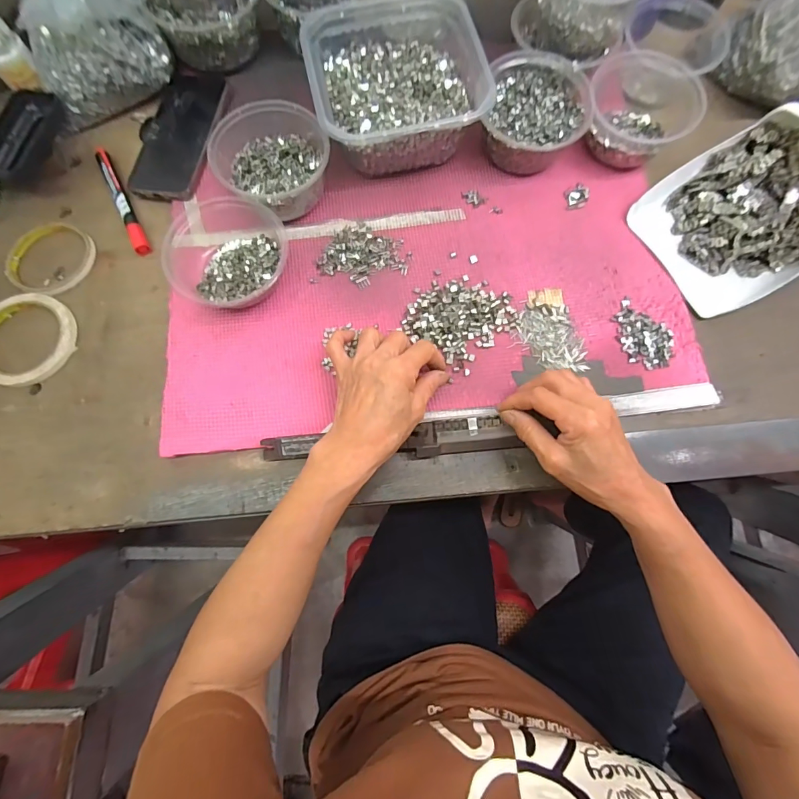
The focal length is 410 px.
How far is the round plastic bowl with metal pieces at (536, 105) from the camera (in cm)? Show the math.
Edges: (536, 50), (536, 174)
True size parallel to the image plane ≈ 13.3 cm
Size in pixels = 174 - 50 = 124 px
Depth = focal length × true size / size in pixels = 410 × 13.3 / 124 = 44.0 cm
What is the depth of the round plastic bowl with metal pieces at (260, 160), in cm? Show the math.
Edges: (206, 154), (329, 154)
True size parallel to the image plane ≈ 12.8 cm
Size in pixels = 329 - 206 = 123 px
Depth = focal length × true size / size in pixels = 410 × 12.8 / 123 = 42.7 cm
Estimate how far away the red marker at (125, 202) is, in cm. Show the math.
Edges: (100, 148), (145, 255)
True size parallel to the image plane ≈ 12.9 cm
Size in pixels = √((145 - 100)² + (255 - 148)²) = 116 px
Depth = focal length × true size / size in pixels = 410 × 12.9 / 116 = 45.6 cm
